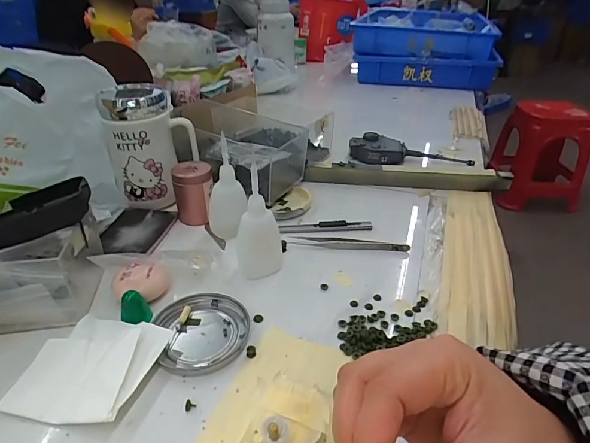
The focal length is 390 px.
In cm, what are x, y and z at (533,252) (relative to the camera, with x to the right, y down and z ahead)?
(105.2, 13.6, 173.3)

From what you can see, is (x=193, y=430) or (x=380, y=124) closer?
(x=193, y=430)

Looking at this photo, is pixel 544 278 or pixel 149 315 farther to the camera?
pixel 544 278

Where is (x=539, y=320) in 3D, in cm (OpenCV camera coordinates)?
(102.4, 41.5, 164.6)

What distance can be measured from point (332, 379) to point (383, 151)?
0.392 meters

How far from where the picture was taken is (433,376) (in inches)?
6.59

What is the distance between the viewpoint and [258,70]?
0.962 m

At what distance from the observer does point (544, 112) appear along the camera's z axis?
6.185 ft

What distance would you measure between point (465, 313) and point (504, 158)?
2216 mm

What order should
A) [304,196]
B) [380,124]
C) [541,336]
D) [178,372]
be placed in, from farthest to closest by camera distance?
[541,336]
[380,124]
[304,196]
[178,372]

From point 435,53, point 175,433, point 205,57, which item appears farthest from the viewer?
point 435,53

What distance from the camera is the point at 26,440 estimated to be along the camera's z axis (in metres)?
0.249

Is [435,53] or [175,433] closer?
[175,433]

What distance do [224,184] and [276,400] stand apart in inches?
9.51

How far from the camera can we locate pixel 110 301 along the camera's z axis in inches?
13.44

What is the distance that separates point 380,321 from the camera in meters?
0.332

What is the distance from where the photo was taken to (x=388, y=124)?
1096mm

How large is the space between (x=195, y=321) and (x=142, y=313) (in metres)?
0.045

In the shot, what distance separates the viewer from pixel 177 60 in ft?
2.529

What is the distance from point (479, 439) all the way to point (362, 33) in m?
0.991

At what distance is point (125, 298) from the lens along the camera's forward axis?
1.060 ft

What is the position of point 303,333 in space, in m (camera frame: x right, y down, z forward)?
(0.007, 0.092, 0.324)

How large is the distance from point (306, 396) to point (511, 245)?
180.3cm
